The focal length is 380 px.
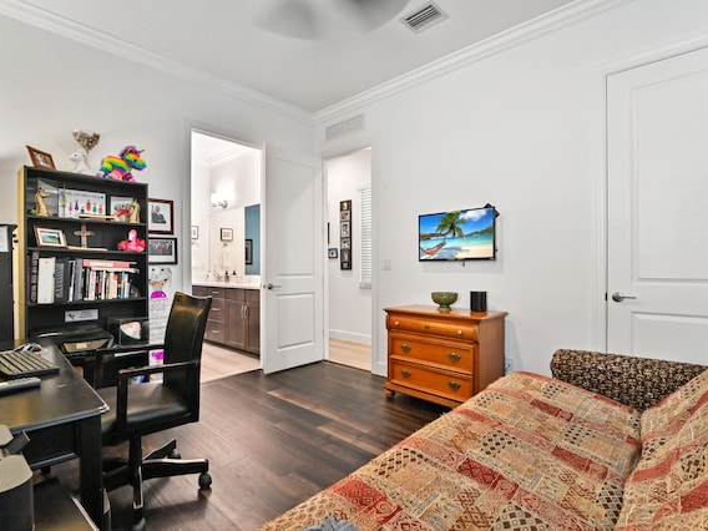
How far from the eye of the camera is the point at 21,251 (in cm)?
244

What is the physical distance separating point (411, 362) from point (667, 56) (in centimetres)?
276

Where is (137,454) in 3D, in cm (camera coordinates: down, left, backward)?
(94, 107, -189)

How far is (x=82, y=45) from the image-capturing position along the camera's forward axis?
9.89 feet

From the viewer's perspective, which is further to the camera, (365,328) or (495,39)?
(365,328)

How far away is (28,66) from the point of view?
2.78m

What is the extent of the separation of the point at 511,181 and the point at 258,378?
3066mm

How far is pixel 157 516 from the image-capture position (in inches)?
71.3

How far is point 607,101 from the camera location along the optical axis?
262cm

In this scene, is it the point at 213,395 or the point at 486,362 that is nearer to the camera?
the point at 486,362

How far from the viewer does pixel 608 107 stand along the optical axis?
2.62 metres

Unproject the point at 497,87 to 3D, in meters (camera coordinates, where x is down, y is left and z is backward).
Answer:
(-1.50, -1.22, -3.16)

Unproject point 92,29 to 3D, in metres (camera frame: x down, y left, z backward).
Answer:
(-1.85, 2.04, -2.98)

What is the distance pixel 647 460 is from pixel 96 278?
10.7ft

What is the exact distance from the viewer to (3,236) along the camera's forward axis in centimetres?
239

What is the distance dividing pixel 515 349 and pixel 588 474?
1983 mm

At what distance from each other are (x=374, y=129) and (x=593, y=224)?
7.77 feet

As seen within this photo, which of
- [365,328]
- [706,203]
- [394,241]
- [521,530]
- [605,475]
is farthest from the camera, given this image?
[365,328]

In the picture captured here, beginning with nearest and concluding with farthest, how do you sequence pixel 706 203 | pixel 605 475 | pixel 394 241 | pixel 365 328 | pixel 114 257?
pixel 605 475
pixel 706 203
pixel 114 257
pixel 394 241
pixel 365 328

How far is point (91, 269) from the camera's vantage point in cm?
274

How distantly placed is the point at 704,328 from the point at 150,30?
4438mm

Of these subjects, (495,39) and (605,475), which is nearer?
(605,475)

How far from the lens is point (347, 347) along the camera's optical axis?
5.46 meters
